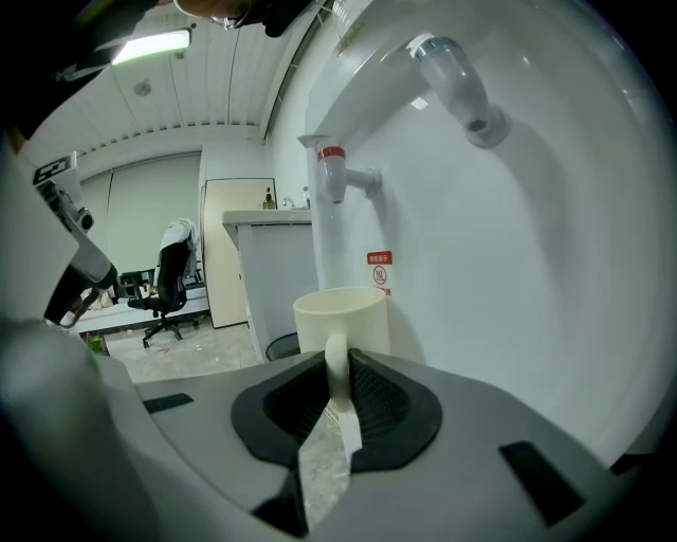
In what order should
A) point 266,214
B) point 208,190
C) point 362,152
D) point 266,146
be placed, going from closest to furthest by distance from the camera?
point 362,152
point 266,214
point 208,190
point 266,146

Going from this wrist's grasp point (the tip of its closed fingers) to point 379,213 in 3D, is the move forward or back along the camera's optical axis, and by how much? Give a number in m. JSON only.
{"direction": "forward", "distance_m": 0.036}

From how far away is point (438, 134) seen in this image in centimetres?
7.9

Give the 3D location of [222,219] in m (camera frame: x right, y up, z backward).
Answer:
(-0.408, 0.176, -0.471)

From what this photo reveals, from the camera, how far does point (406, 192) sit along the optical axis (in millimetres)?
114

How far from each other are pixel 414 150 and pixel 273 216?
0.572 m

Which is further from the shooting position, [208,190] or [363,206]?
[208,190]

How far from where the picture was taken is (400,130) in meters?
0.103

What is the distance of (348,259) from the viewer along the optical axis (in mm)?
193

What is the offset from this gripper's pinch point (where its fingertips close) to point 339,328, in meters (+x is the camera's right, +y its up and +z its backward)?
(0.007, 0.011, -0.003)

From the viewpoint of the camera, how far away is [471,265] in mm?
81

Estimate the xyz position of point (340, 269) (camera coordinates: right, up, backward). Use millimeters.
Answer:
(0, 1, -199)

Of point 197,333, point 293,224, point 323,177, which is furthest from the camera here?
point 197,333

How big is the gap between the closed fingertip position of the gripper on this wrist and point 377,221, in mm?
115

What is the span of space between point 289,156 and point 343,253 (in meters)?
1.592

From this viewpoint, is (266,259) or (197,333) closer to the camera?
(266,259)

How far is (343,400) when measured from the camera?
9.3 centimetres

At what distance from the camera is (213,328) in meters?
1.336

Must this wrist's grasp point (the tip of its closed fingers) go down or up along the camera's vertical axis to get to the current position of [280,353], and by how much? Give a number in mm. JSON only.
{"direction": "down", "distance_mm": 265}

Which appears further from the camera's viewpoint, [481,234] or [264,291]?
[264,291]

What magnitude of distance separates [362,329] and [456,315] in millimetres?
66

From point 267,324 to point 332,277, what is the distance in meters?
0.518

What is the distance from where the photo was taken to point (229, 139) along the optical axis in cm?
165.7

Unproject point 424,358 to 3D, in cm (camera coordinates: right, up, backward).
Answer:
(7.1, -7.4, -11.5)

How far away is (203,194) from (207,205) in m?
0.201

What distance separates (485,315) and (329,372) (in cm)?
10.5

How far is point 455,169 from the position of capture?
0.078 m
